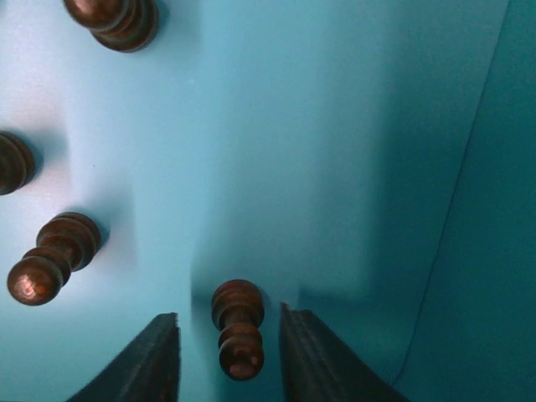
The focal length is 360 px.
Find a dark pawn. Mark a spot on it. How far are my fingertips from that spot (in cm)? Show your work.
Where the fingertips would meet: pixel (237, 332), depth ≈ 9.5 cm
Dark pawn: pixel (67, 247), depth ≈ 8.9 cm
Forward = object depth - fingertip depth = 8.9 - 9.5 = -0.6 cm
Right of the fingertips ≈ -4.2 cm
Down from the fingertips ≈ -2.3 cm
Total distance = √(forward² + right² + down²) = √((-0.6)² + (-4.2)² + (-2.3)²) = 4.8 cm
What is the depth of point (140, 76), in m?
0.089
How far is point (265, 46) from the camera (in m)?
0.088
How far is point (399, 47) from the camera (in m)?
0.089
